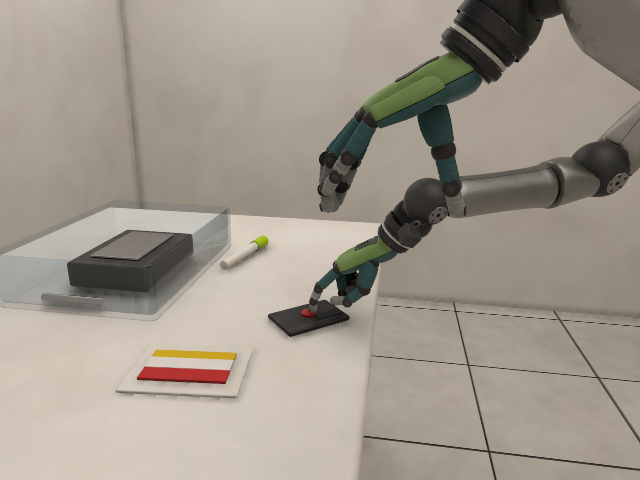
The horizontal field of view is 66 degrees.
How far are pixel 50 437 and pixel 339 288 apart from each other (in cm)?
45.6

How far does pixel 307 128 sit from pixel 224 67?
0.499 meters

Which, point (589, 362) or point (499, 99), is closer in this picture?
point (589, 362)

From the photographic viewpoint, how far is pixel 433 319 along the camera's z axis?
2.402m

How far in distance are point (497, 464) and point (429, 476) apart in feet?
0.739

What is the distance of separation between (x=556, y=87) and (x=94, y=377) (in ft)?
7.298

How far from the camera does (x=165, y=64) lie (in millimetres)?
2433

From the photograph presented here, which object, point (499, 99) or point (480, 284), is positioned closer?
point (499, 99)

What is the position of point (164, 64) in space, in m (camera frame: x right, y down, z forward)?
(-0.771, -0.870, 2.434)

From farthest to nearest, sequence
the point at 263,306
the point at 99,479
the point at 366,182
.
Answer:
the point at 366,182, the point at 263,306, the point at 99,479

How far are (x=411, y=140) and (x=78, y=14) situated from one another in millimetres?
1566

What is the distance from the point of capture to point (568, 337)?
7.400ft

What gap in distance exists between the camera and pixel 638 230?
2.329 metres

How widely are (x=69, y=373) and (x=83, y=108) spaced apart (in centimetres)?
180.1

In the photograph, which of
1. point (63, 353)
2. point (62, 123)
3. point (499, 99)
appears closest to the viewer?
point (63, 353)

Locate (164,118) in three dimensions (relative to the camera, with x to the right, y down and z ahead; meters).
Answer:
(-0.798, -0.624, 2.519)

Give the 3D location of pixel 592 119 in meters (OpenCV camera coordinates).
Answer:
(1.229, -0.543, 2.213)

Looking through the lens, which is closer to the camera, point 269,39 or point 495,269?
point 269,39

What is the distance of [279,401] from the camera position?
0.627 metres

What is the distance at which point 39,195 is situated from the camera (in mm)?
1921

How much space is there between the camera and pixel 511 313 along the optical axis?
8.132 feet

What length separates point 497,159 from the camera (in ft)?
7.641

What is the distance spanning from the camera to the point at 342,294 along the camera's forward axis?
827 millimetres
